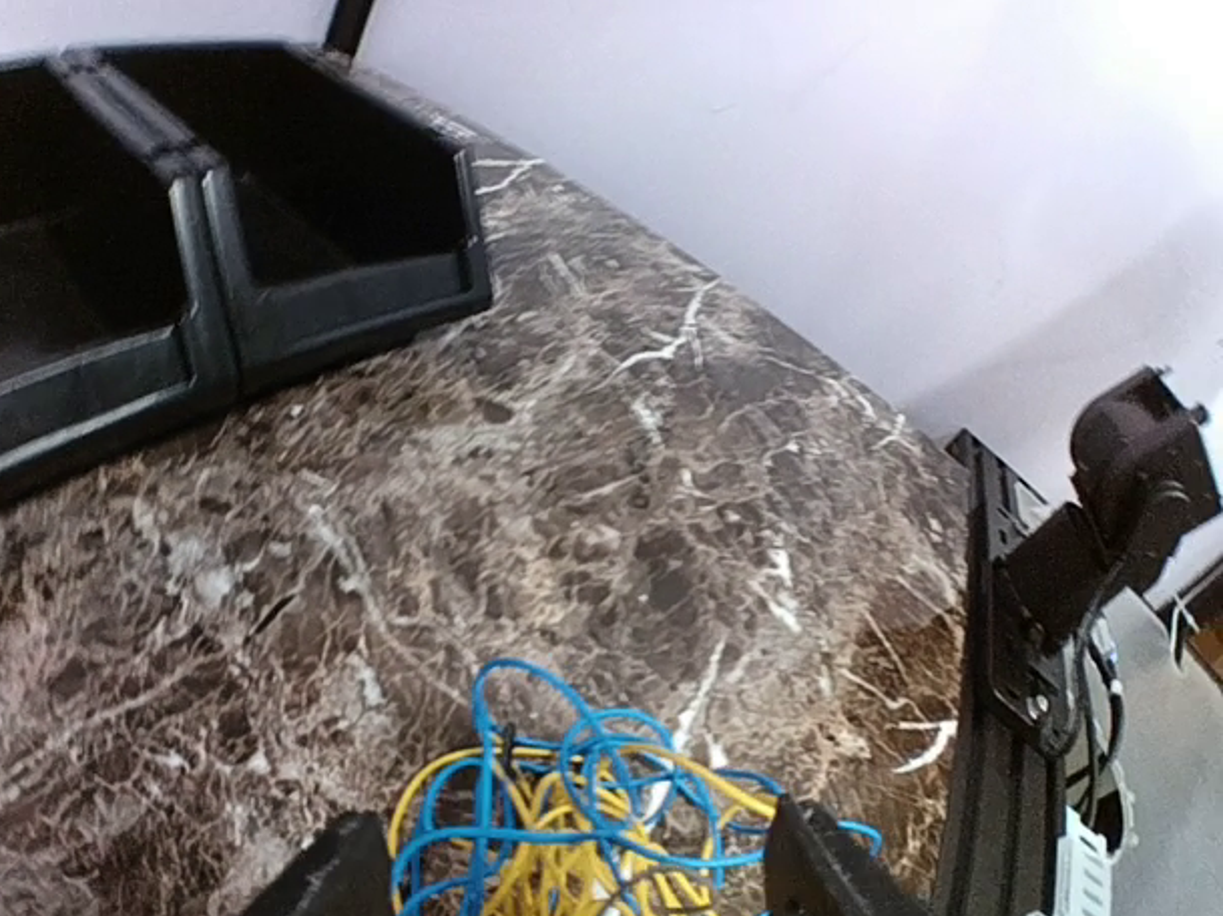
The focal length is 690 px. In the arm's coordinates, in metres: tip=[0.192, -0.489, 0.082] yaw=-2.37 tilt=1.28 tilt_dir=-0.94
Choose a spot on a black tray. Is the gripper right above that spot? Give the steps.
Black tray: pixel (193, 213)
Where the gripper would land: (462, 914)
Error right in the picture ≈ -0.114 m
Error up in the picture ≈ 0.138 m
Picture right, in the arm's axes = (cos(yaw), sin(yaw)) = (cos(-2.37), sin(-2.37)) = (-0.717, -0.697)
Picture up, in the arm's axes = (-sin(yaw), cos(yaw)) = (0.697, -0.717)
Move = error right · picture right + error up · picture up = -0.114 · (-0.717, -0.697) + 0.138 · (0.697, -0.717) = (0.178, -0.019) m
Goal = tip + move = (0.192, -0.489) + (0.178, -0.019) = (0.370, -0.508) m
Length of the move = √(0.178² + (-0.019)²) = 0.179 m
Lined up (within 0.02 m)? 0.179 ≥ 0.02, so no
